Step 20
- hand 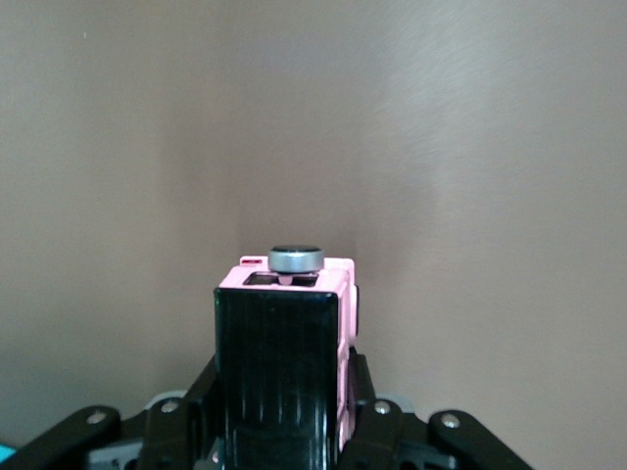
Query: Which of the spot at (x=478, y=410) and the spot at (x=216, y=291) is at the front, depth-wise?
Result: the spot at (x=216, y=291)
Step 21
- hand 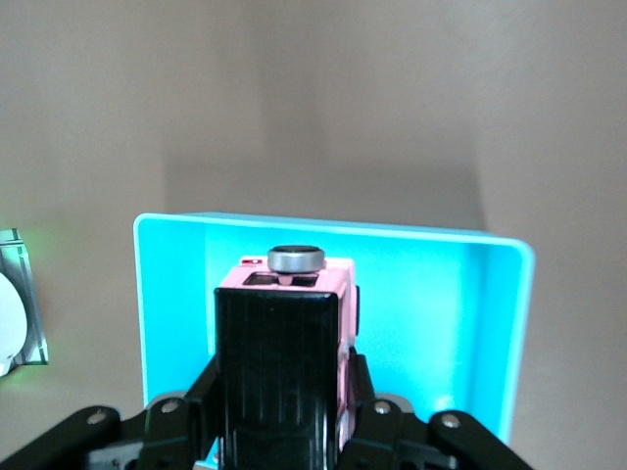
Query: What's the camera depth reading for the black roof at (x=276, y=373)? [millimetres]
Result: 121 mm
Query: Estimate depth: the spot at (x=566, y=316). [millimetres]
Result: 332 mm
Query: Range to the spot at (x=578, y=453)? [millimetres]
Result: 344 mm
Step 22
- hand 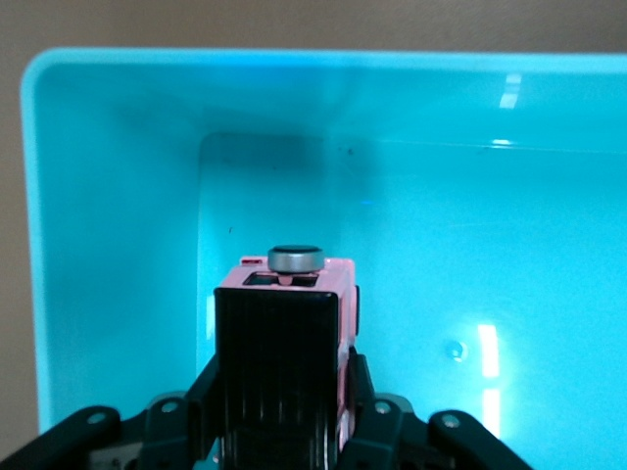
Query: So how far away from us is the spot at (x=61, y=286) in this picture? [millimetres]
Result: 136 mm
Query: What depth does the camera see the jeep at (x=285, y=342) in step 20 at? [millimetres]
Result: 120 mm
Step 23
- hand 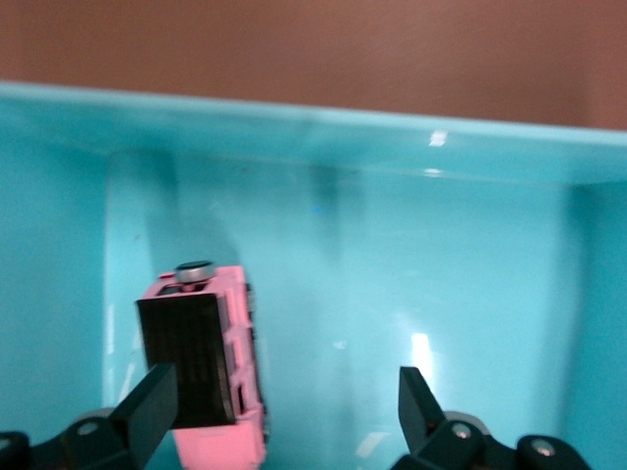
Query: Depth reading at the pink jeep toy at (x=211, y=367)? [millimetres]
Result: 183 mm
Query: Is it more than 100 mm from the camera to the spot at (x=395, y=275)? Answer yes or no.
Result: yes
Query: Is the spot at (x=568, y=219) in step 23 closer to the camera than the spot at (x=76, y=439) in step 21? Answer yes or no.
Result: no
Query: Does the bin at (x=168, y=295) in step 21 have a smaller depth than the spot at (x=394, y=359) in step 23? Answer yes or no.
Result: no
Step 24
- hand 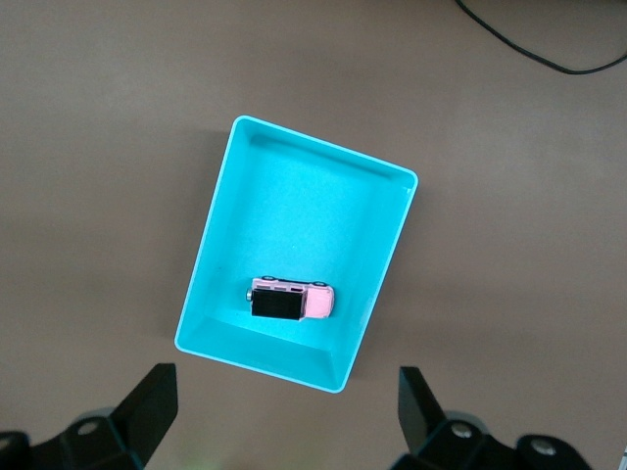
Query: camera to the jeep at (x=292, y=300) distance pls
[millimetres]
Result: 556 mm
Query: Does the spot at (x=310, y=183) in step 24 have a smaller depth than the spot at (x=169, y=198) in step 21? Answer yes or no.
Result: no
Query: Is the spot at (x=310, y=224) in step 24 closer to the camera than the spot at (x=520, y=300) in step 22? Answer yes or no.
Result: no
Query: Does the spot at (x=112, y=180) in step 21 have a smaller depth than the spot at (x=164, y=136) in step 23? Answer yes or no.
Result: no
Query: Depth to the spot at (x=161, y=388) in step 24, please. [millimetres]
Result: 136 mm
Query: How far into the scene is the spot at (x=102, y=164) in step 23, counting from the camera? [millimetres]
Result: 225 mm
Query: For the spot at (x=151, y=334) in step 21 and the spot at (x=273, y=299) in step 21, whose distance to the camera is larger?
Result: the spot at (x=151, y=334) in step 21
